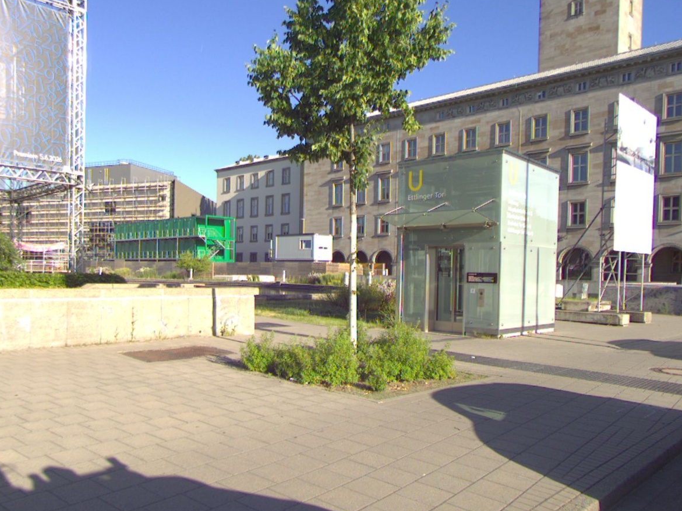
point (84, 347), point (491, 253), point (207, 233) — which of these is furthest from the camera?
point (207, 233)

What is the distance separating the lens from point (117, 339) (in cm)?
951

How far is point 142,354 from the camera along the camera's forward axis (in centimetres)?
844

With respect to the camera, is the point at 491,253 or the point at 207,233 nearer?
the point at 491,253

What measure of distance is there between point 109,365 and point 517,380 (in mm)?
5511

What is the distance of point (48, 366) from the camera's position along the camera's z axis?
704cm

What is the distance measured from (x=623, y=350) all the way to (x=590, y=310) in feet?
26.8

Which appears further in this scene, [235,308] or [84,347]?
[235,308]

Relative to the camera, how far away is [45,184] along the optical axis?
1759 centimetres

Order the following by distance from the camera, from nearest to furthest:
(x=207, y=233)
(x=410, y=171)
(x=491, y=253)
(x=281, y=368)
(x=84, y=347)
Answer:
(x=281, y=368) < (x=84, y=347) < (x=491, y=253) < (x=410, y=171) < (x=207, y=233)

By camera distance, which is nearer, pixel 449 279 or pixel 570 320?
pixel 449 279

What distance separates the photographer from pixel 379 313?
60.4ft

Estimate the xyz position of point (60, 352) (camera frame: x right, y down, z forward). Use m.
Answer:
(-4.13, 1.38, 7.99)

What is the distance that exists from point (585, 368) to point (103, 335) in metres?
7.73

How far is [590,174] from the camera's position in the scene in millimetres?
56801

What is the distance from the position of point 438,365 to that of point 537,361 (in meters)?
2.47

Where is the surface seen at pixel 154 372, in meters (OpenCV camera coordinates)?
(-2.38, 1.44, 7.08)

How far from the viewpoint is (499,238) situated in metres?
14.1

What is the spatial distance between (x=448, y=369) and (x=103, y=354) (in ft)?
16.4

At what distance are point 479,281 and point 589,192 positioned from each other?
154ft

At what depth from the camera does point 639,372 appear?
30.8 ft

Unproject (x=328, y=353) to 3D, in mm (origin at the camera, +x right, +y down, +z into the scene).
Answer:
(-165, 1208, 7420)

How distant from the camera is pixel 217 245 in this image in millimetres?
77238
